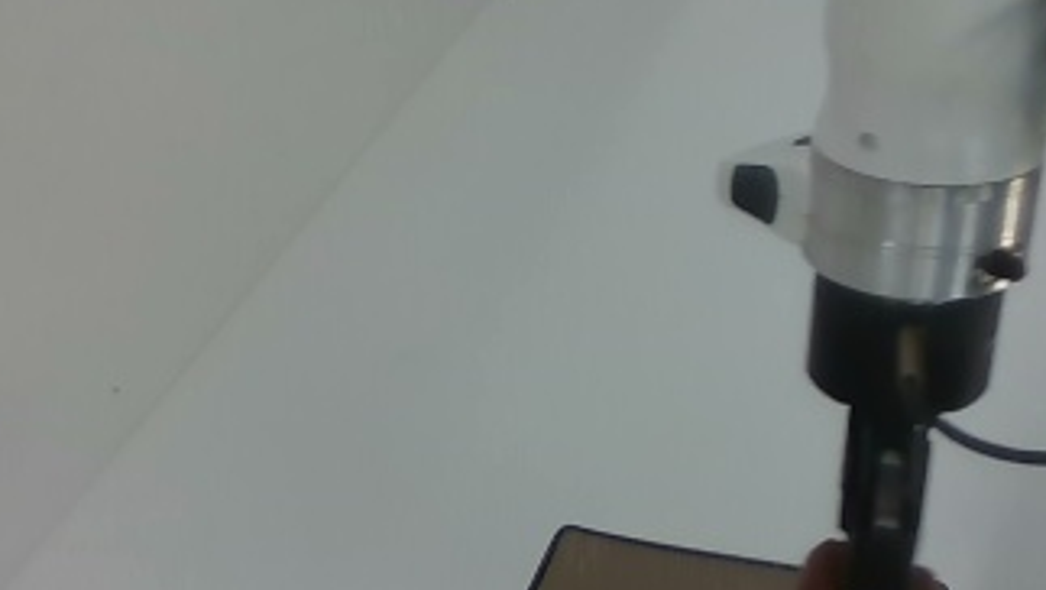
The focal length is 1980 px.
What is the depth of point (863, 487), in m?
0.801
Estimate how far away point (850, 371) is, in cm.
77.9
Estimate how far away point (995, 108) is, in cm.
71.3
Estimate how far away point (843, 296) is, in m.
0.774
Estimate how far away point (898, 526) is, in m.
0.772
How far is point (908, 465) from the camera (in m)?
0.784
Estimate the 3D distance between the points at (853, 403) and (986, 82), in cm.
14.2
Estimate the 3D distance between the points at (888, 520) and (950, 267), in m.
0.103
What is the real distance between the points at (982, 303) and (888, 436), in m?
0.063
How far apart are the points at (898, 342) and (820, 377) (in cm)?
4.1
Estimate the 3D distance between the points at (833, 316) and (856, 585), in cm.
11.5
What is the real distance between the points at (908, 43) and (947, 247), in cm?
8.0
